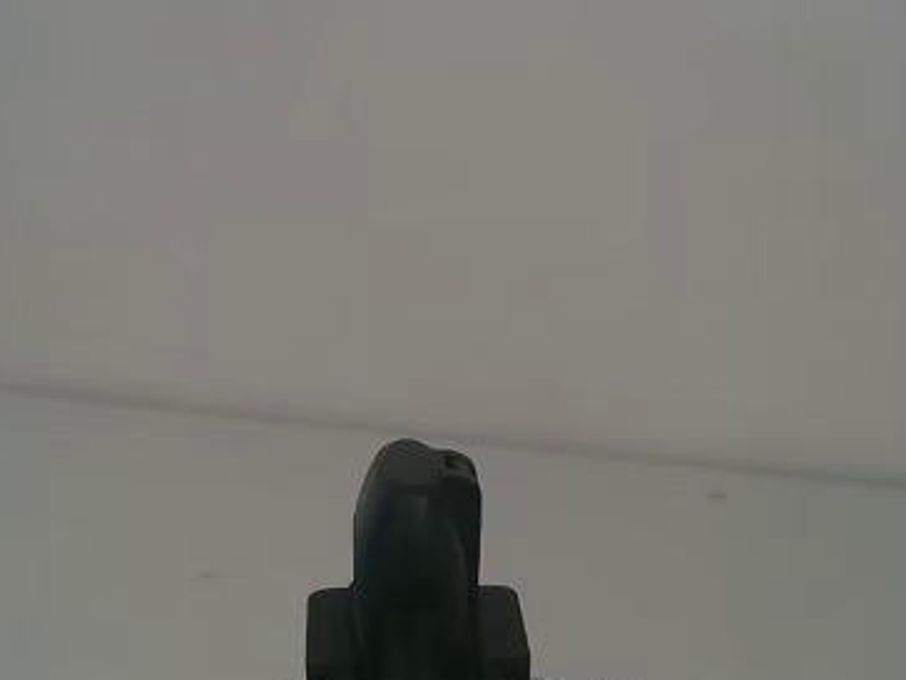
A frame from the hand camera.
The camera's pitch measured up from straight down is 69 deg.
